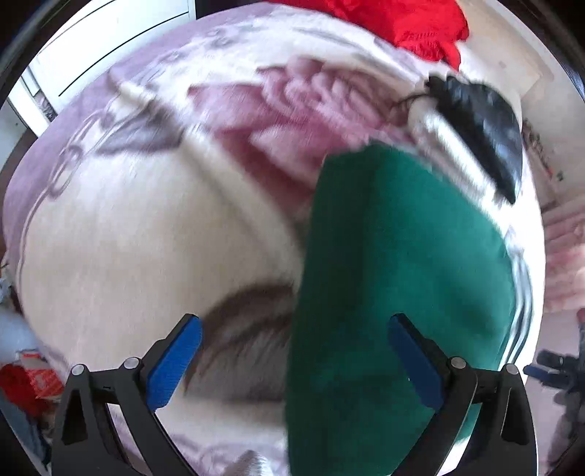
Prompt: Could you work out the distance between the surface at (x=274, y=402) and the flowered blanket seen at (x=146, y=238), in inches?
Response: 9.0 inches

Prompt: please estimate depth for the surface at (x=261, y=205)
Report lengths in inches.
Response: 9.6 inches

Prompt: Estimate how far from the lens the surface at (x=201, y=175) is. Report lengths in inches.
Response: 9.6 inches

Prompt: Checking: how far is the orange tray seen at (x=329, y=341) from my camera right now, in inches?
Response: orange tray not visible

